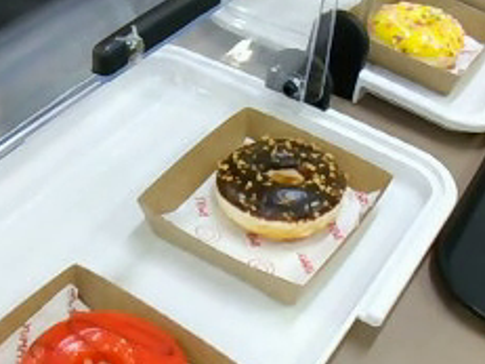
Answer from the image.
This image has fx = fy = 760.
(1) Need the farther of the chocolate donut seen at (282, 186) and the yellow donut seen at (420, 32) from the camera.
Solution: The yellow donut.
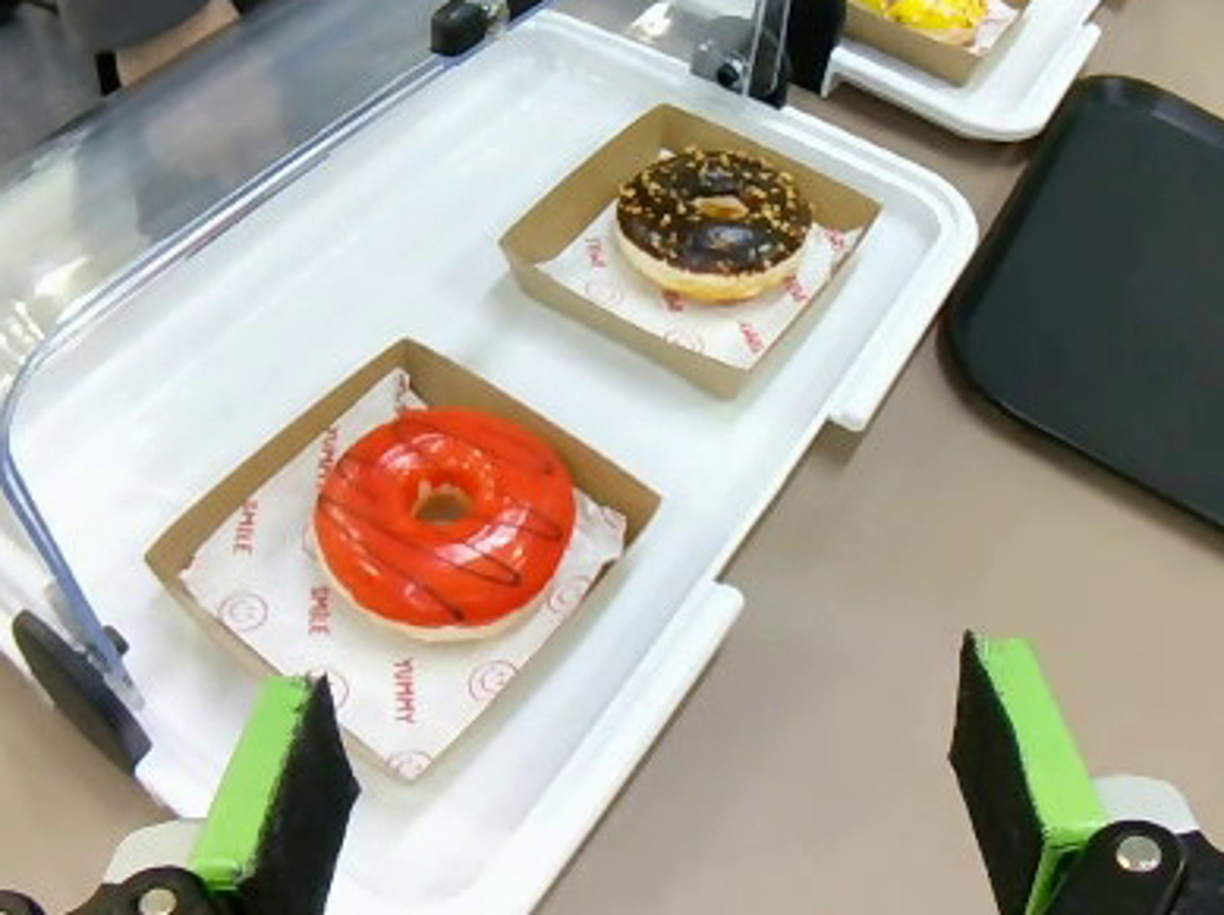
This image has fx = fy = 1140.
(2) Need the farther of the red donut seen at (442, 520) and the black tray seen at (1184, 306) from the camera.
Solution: The black tray.
